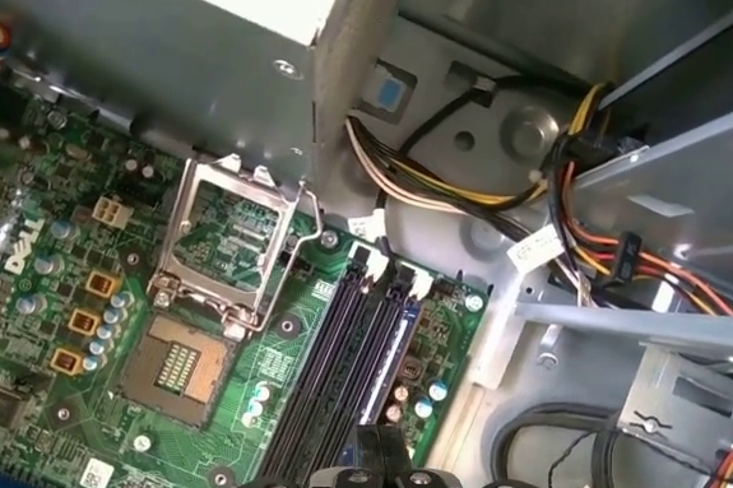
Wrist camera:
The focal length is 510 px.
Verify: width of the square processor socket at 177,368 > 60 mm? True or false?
False
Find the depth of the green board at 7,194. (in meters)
0.219 m
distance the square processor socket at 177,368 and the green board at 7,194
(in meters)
0.107 m
